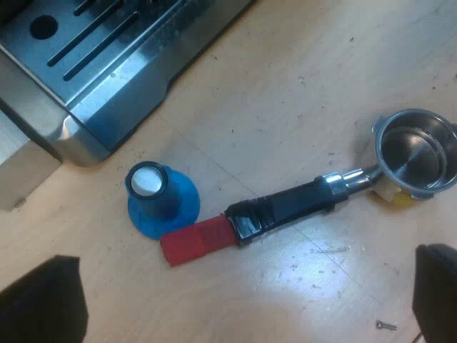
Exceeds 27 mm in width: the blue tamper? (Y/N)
Y

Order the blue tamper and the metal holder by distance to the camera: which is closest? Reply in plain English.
Of the blue tamper and the metal holder, the shallower in depth is the blue tamper.

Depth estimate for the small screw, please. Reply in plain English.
The camera depth at the small screw is 290 mm.

